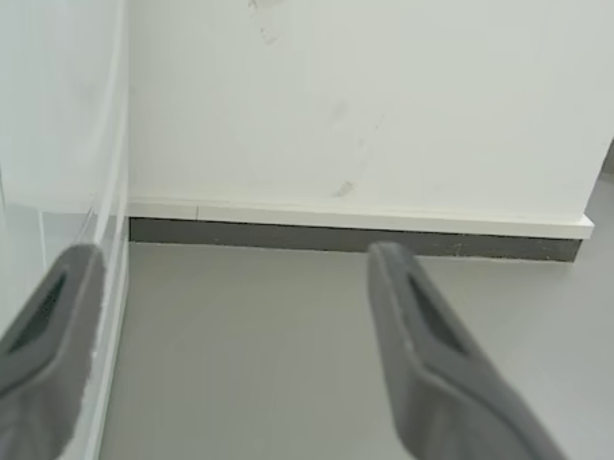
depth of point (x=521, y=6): 87.2 centimeters
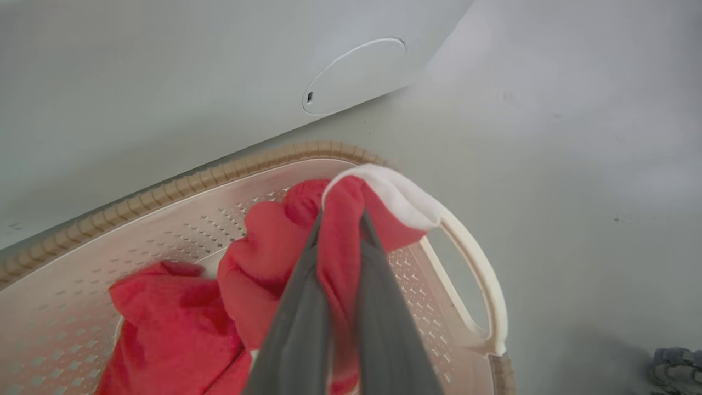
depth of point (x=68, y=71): 12.6 centimeters
